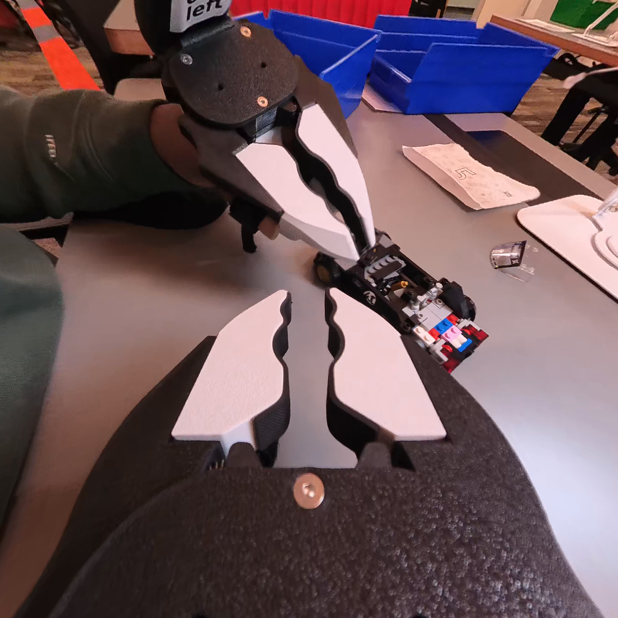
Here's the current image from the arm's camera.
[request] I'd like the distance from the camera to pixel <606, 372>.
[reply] The distance from the camera to pixel <606, 372> is 0.219 m.
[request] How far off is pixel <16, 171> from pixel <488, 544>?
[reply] Going straight from pixel <488, 544> to pixel <16, 171> covers 0.355 m.
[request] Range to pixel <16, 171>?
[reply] The distance between the camera and pixel <16, 171> comes out to 0.214 m.
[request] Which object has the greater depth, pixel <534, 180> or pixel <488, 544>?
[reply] Of pixel <534, 180> and pixel <488, 544>, the camera is farther from pixel <534, 180>.
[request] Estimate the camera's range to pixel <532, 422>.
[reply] Looking through the camera, pixel <532, 422> is about 0.191 m away.
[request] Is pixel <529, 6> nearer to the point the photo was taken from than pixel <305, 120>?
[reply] No
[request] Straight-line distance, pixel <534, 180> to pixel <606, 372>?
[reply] The vector from pixel <534, 180> to pixel <606, 372> has a length of 0.325 m.
